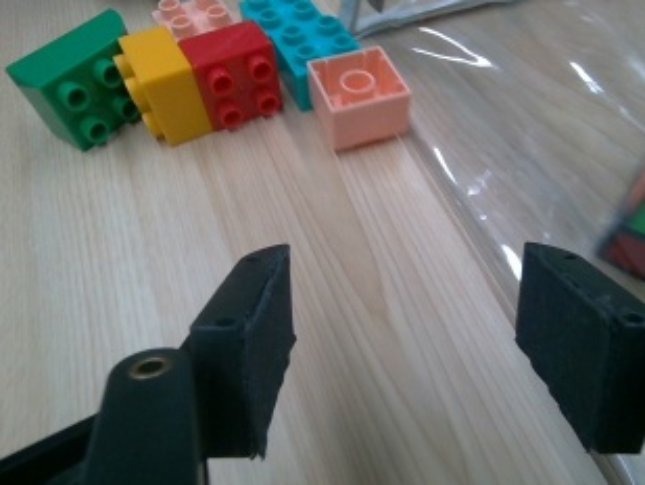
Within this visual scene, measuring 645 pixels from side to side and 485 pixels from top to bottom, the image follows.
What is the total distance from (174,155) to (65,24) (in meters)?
0.119

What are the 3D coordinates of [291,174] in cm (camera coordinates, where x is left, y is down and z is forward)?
(1.2, -2.6, 18.0)

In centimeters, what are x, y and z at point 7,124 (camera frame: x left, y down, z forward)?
(13.3, -5.0, 20.6)

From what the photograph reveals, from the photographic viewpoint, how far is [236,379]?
0.228 ft

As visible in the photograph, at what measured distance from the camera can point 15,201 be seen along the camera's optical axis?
18.1 centimetres

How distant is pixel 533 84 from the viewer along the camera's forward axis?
19.9cm

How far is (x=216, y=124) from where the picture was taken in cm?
19.2

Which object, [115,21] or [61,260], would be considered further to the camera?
[115,21]

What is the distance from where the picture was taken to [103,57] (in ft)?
0.593

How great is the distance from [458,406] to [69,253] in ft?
0.457

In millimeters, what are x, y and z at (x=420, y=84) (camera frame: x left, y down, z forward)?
(-45, -72, 203)

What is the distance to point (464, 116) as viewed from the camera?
19.0 cm

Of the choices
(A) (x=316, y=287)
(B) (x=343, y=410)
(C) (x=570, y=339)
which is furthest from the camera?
(A) (x=316, y=287)

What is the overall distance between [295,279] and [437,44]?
0.142m

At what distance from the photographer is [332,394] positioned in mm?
133

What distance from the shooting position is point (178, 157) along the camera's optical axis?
0.188 meters

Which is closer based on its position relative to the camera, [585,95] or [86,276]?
[86,276]

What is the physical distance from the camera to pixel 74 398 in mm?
138

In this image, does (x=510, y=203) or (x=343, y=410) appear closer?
(x=343, y=410)

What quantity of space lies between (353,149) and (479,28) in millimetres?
105

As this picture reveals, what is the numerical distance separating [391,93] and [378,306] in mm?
85

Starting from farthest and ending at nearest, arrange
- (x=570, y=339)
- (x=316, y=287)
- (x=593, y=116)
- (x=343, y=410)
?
(x=593, y=116)
(x=316, y=287)
(x=343, y=410)
(x=570, y=339)

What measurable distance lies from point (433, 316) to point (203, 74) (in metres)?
0.120
